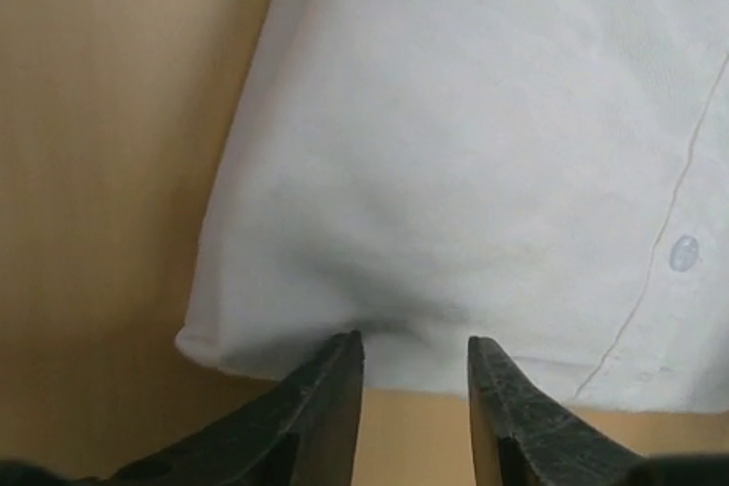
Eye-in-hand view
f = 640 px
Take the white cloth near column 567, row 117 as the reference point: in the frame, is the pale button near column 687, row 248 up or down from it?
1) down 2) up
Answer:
1)
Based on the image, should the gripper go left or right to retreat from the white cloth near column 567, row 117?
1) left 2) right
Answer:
1)
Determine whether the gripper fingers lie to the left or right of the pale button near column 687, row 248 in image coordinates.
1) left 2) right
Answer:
1)
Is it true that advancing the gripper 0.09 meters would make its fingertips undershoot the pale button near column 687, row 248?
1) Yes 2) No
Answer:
2)
